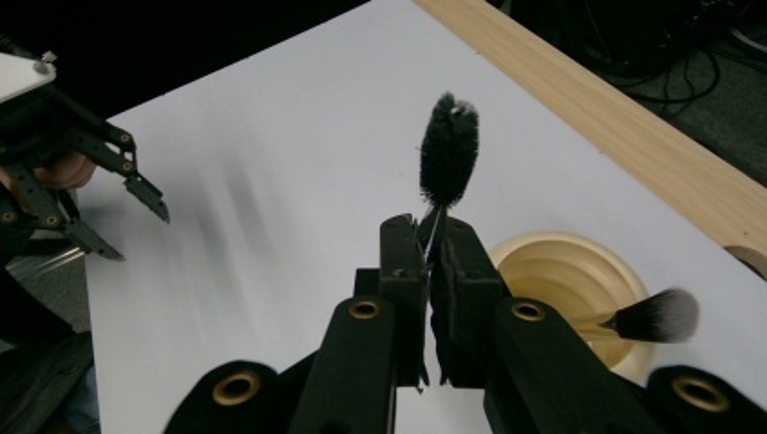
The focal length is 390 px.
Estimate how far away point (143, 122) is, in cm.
51.4
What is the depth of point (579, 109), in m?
0.443
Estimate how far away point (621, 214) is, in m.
0.340
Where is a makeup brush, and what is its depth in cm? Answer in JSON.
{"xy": [659, 320], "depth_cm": 18.0}
